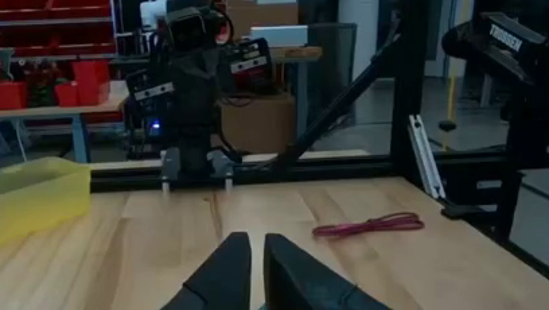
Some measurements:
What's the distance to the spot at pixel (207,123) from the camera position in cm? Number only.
71.5

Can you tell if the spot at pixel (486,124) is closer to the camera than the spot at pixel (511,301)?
No

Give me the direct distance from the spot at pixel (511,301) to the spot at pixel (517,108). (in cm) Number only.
49.7

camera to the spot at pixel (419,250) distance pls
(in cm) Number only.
54.1

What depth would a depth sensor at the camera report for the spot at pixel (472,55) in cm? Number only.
87.4

